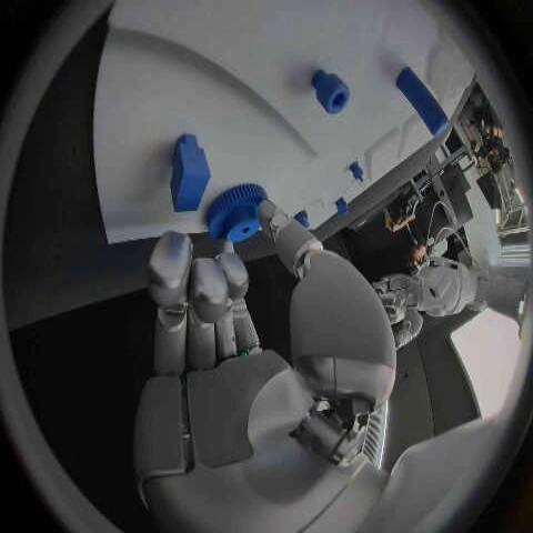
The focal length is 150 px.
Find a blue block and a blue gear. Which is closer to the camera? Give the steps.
Blue block: pixel (191, 174), depth ~ 5.1 cm
Blue gear: pixel (233, 215), depth ~ 11.5 cm
Depths: 5.1 < 11.5
Answer: blue block
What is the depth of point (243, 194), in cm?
10.8
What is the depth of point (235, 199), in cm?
10.7
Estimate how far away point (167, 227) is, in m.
0.109
